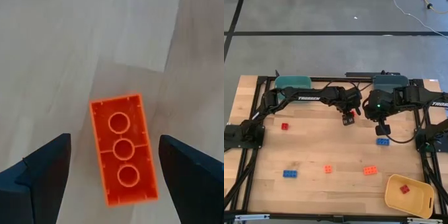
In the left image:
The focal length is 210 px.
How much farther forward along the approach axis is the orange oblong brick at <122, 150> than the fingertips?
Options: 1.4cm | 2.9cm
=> 1.4cm
